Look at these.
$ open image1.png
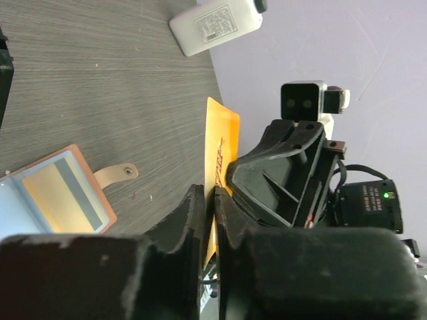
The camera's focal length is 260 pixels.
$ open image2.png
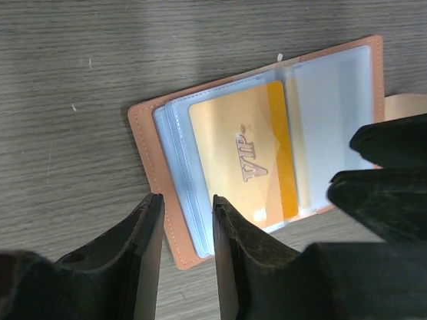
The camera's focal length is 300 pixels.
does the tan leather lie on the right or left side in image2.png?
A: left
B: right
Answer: A
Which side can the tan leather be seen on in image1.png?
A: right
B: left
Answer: B
